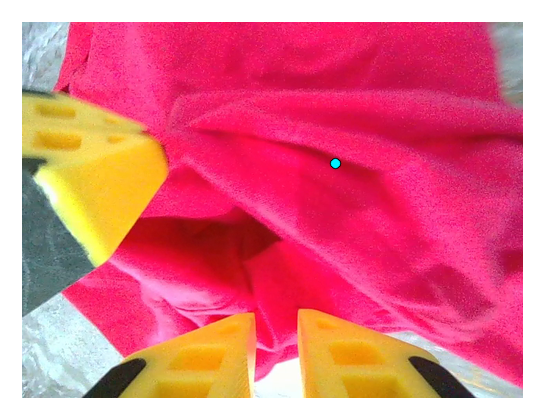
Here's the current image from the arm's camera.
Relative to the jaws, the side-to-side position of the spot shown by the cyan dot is 0.8 inches to the right.
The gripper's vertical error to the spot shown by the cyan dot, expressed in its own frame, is 1.6 inches up.
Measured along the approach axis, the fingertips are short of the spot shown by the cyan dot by 1.3 inches.
